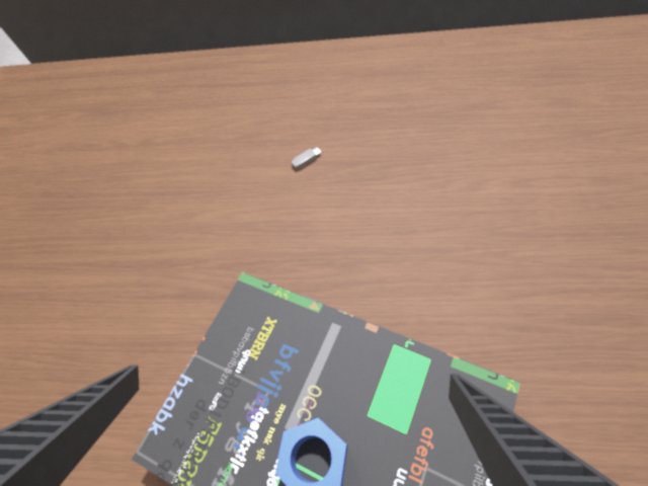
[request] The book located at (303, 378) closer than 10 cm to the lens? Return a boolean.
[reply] false
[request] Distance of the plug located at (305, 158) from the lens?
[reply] around 40.4 cm
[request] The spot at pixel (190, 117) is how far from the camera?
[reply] around 46.4 cm
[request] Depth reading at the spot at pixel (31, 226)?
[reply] around 40.9 cm
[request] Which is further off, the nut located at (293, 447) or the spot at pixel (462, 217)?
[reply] the spot at pixel (462, 217)
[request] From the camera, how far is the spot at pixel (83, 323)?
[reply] around 34.8 cm
